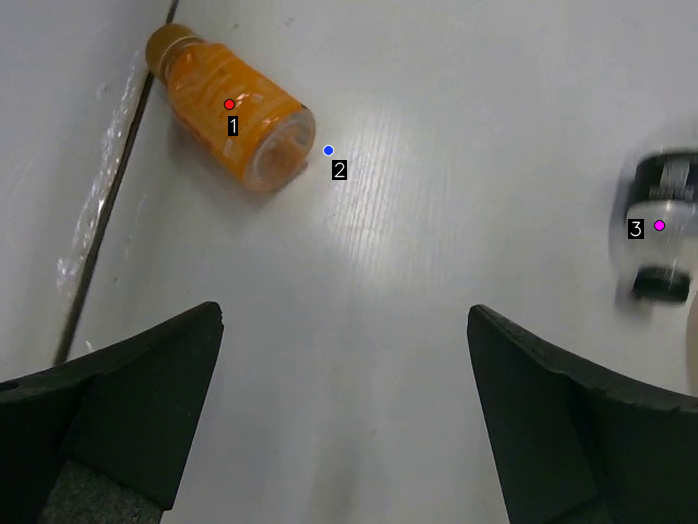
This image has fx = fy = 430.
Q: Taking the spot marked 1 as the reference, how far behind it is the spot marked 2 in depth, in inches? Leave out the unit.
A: 2.6
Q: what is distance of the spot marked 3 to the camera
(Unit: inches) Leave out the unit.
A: 11.5
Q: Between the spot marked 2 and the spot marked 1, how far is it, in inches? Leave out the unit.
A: 3.3
